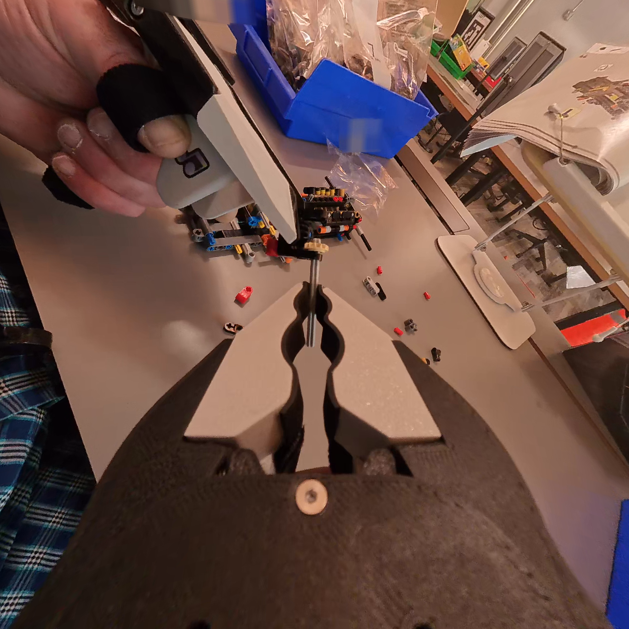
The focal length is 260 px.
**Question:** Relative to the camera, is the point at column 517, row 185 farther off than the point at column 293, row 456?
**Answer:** Yes.

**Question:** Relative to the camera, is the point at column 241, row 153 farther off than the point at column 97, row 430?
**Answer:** No.

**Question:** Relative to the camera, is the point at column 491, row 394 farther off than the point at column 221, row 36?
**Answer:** No.

